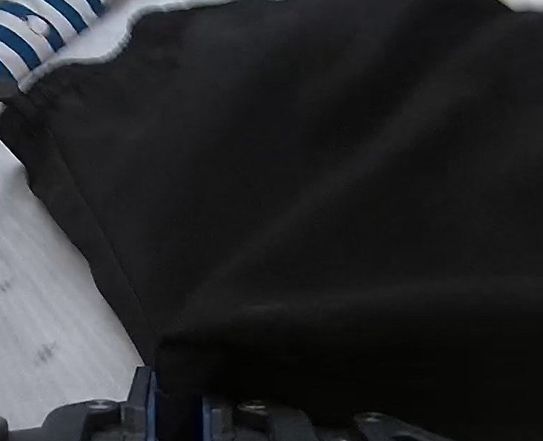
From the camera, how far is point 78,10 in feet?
2.35

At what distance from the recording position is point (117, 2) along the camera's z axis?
77.5 centimetres

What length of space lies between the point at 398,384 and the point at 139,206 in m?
0.16

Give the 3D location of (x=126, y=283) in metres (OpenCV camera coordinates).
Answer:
(-0.060, 0.026, 0.216)

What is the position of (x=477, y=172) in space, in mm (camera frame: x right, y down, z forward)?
(68, -16, 166)

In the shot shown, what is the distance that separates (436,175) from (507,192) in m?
0.03

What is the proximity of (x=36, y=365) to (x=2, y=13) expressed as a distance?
64.6 centimetres

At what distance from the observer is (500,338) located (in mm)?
113

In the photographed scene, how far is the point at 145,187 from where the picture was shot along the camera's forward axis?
0.25 m

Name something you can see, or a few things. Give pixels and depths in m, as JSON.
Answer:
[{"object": "black pants", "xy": [434, 182], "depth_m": 0.169}]

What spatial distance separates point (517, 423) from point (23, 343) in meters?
0.22

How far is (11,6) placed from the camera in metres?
0.67

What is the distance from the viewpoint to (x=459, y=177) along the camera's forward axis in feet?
0.55

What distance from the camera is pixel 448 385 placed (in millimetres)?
117

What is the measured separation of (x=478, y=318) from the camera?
11.4cm
